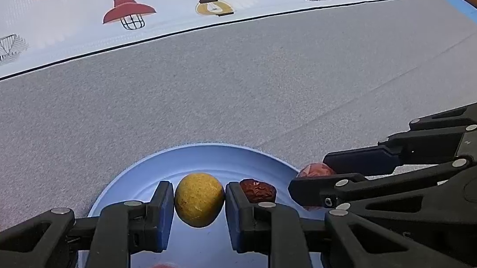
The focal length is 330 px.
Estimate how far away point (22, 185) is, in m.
0.25
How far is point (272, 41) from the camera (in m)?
0.47
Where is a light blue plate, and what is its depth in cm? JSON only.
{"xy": [202, 252], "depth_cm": 23.1}
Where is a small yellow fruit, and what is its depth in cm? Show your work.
Position in the image: (200, 192)
Edges: (183, 221), (213, 176)
Span in the image = sqrt((213 - 183)^2 + (221 - 176)^2) = 54 px
Physical span: about 2.5 cm
Depth = focal length * physical span / span in the image = 330 * 2.5 / 54 = 15.3 cm
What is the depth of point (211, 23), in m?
0.48
